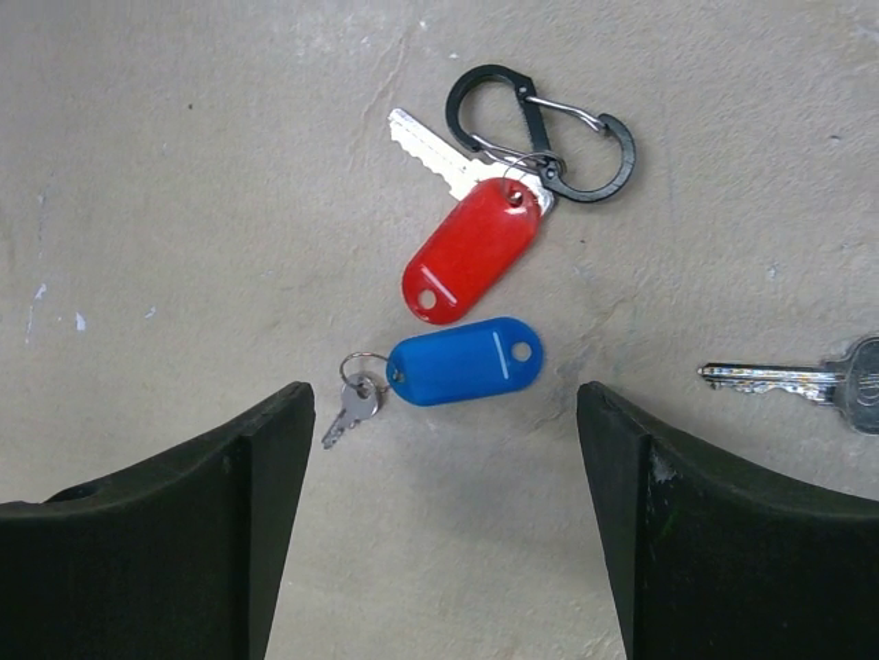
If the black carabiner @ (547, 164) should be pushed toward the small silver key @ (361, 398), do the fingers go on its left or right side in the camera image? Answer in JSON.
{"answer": "right"}

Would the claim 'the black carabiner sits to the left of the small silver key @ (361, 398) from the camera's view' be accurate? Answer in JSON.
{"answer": "no"}

